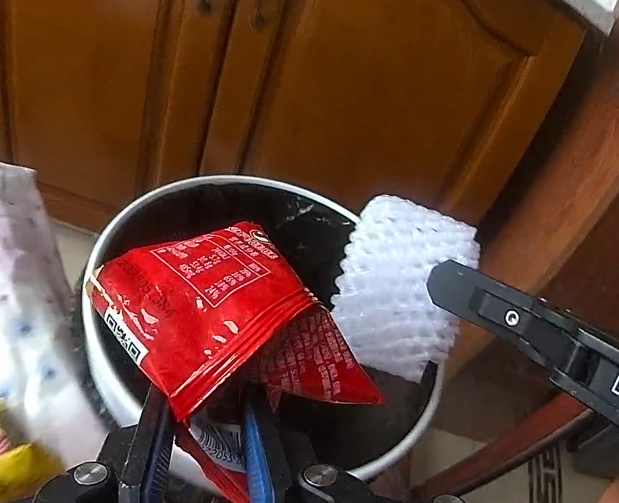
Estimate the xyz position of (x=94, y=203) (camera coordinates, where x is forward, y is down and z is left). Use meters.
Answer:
(0.733, -0.099, 0.402)

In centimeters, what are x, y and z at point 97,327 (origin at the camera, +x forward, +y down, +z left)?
(16.7, 3.3, 9.1)

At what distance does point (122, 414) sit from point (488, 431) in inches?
35.37

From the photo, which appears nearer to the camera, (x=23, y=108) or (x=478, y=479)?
(x=478, y=479)

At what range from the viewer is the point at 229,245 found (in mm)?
129

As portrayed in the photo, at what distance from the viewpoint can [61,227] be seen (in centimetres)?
77.7

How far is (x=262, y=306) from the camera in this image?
0.113 meters

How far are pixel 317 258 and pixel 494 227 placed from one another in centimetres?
52.8

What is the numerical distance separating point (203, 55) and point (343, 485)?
1.904ft

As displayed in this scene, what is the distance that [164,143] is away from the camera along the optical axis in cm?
63.9

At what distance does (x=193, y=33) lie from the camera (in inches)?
20.35

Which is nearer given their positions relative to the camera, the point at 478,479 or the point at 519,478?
the point at 478,479

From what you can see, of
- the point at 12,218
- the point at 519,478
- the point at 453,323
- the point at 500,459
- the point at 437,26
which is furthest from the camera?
the point at 519,478

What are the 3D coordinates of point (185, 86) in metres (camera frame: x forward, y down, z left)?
(0.572, -0.245, 0.169)

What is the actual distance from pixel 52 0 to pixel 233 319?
648mm

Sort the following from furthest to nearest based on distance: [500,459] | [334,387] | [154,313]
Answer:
[500,459], [334,387], [154,313]

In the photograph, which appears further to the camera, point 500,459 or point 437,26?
point 437,26

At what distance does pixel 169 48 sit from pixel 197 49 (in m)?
0.043

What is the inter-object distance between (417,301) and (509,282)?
536 mm

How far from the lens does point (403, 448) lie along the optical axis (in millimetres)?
182

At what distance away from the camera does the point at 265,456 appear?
0.085 meters

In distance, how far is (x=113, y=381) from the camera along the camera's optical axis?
6.02 inches

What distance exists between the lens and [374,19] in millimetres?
492
